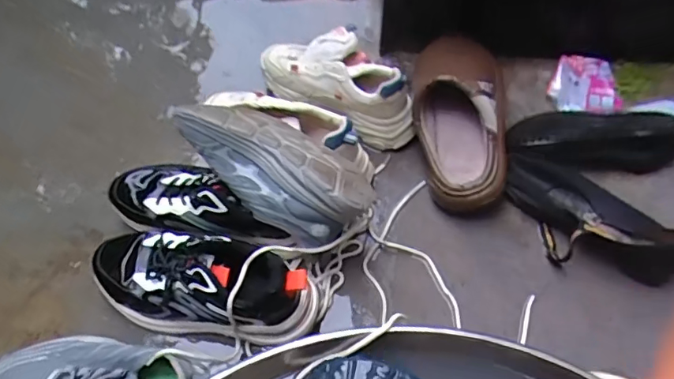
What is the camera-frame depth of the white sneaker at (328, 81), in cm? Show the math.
Edges: (261, 54), (414, 135)
Physical span parallel to the image plane ≈ 25.3 cm
Apparent span = sqrt((414 - 261)^2 + (135 - 54)^2) = 173 px
Focal length ≈ 510 px
Depth = focal length * physical span / apparent span = 510 * 25.3 / 173 = 74.6 cm
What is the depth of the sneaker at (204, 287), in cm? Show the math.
Edges: (92, 272), (317, 297)
Physical span parallel to the image plane ≈ 26.1 cm
Apparent span = sqrt((317 - 92)^2 + (297 - 272)^2) = 226 px
Depth = focal length * physical span / apparent span = 510 * 26.1 / 226 = 58.9 cm
